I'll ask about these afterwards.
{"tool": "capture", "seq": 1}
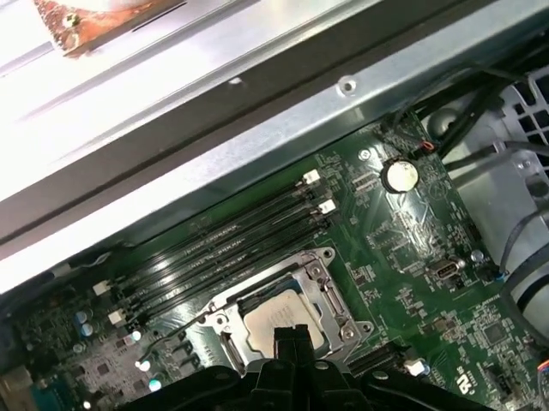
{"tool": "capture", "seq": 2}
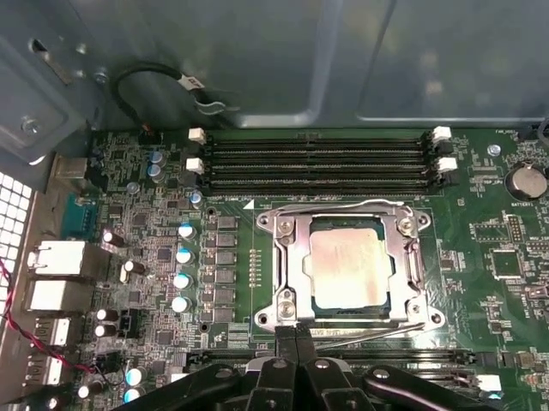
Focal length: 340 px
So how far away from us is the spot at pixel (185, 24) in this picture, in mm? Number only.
149

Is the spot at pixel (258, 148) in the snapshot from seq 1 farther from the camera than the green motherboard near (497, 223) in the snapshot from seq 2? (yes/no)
no

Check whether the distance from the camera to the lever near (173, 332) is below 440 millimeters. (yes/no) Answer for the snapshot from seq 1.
yes

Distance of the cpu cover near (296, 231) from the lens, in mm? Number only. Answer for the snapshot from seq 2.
194

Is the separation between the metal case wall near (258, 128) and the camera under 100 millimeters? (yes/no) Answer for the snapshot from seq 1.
yes

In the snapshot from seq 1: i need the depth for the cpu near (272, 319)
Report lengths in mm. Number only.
217

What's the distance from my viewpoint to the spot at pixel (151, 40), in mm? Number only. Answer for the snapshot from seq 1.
248

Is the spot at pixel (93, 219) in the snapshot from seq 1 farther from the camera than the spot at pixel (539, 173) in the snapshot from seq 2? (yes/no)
no

